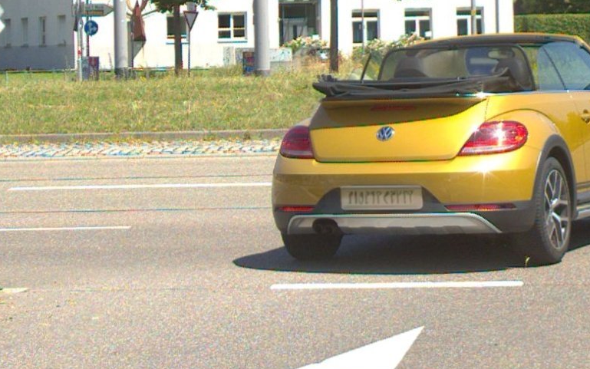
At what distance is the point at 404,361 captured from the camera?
1196 cm

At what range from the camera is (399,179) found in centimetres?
1573

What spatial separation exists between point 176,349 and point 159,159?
14.3 metres

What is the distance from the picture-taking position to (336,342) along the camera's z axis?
12778 millimetres

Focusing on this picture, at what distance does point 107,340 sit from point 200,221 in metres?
6.96

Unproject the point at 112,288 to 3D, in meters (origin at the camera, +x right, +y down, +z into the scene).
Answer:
(-1.09, 0.62, 15.77)

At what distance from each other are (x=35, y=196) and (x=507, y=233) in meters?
7.87

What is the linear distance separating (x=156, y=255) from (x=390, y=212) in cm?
245

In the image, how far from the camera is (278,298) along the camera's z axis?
14982mm

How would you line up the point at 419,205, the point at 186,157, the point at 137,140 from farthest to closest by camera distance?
the point at 137,140 > the point at 186,157 > the point at 419,205

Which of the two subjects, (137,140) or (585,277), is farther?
(137,140)

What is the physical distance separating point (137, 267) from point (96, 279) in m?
0.62

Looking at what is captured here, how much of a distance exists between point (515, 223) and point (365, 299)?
1343 millimetres

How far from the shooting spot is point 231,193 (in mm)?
22647

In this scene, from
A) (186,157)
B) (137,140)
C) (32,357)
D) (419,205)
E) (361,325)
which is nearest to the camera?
(32,357)

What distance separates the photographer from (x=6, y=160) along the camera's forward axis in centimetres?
2745

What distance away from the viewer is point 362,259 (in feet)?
55.7

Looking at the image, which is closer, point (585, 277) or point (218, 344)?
point (218, 344)

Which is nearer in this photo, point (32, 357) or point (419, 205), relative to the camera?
point (32, 357)

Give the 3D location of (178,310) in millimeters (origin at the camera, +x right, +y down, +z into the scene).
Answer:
(-631, 676, 14279)

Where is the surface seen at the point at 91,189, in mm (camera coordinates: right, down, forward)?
(-1824, 41, 23547)

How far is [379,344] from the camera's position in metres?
12.6

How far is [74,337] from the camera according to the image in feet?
43.0
